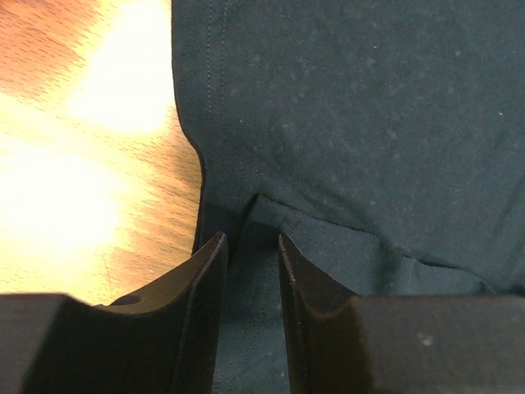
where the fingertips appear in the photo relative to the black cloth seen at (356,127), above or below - Below.
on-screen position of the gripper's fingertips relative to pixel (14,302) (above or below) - Above.
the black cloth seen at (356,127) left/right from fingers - 5 cm right.
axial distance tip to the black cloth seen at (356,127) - 5 cm.
